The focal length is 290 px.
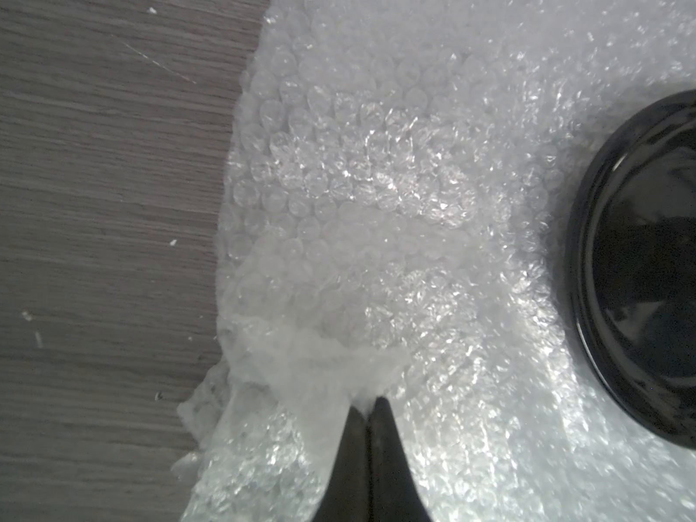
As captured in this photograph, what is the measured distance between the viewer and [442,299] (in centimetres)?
12.5

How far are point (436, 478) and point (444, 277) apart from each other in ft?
0.265

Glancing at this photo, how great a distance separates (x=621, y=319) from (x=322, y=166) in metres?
0.147

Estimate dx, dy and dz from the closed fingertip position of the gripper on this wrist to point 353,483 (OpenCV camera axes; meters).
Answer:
(-0.003, -0.004, -0.033)

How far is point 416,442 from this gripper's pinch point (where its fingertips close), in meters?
0.046

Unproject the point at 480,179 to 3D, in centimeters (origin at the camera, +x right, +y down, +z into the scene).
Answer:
(5.8, -3.3, 12.4)

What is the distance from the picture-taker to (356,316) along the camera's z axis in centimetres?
12.6

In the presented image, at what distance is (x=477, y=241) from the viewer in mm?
126

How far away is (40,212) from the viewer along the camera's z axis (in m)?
0.130

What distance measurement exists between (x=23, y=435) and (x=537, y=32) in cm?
27.4

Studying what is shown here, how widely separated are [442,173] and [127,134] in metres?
0.140

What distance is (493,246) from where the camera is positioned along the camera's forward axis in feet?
0.412

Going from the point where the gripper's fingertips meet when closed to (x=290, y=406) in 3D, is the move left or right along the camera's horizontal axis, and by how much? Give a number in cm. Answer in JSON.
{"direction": "left", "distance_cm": 2.8}

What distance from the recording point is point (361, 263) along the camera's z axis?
0.123 meters

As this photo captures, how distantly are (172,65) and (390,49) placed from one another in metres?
0.098

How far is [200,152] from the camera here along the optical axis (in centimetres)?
13.2

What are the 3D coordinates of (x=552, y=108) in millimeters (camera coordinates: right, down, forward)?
(91, -63, 124)

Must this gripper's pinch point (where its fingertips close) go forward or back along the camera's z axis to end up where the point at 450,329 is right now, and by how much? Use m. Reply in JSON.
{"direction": "forward", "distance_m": 0.029}

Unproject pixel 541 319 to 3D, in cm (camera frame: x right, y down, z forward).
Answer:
(8.6, 2.4, 12.6)

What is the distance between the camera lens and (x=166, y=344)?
133 mm

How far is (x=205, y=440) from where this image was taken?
0.423 feet

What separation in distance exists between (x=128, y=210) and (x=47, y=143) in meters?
0.043
